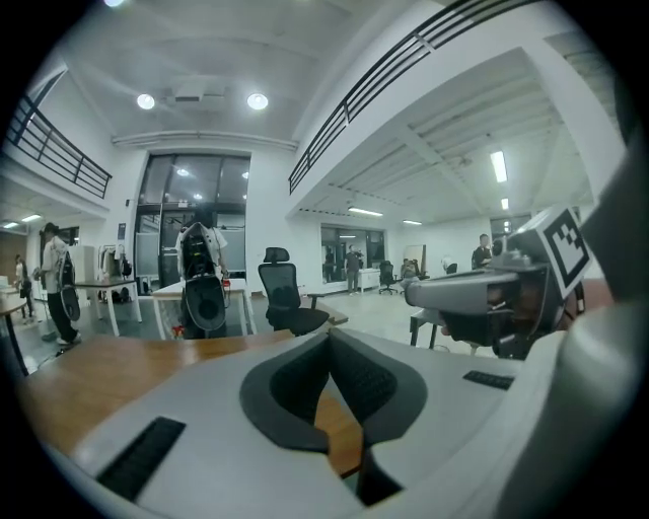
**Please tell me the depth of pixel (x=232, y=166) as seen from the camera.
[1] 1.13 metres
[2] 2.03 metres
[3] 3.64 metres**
3

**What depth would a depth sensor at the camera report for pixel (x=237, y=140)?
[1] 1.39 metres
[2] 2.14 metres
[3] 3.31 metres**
3

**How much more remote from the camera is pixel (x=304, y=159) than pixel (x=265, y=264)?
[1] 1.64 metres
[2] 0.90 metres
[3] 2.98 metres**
1

